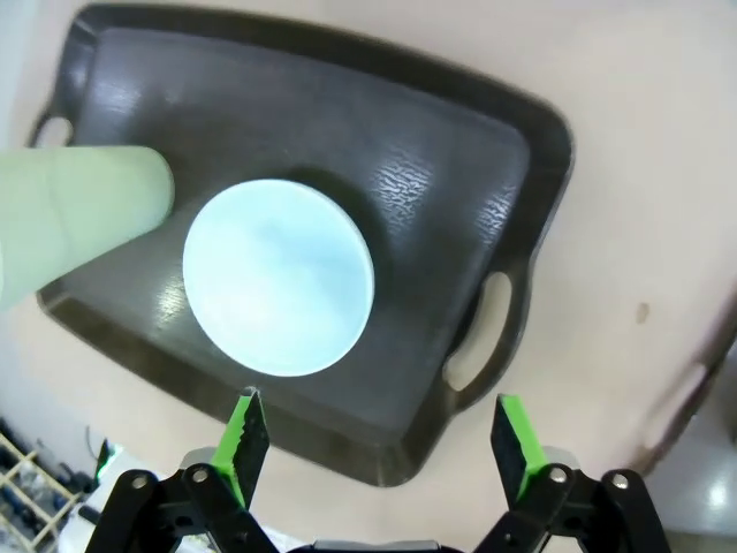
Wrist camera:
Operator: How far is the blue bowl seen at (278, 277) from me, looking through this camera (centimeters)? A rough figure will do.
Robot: 25
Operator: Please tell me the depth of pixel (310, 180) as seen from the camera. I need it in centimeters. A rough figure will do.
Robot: 26
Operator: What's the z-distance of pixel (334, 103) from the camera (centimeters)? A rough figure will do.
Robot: 24
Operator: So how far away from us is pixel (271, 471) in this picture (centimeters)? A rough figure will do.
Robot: 37
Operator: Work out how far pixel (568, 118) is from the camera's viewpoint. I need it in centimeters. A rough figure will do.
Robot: 20
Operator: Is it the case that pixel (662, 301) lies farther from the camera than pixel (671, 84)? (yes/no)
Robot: Yes.
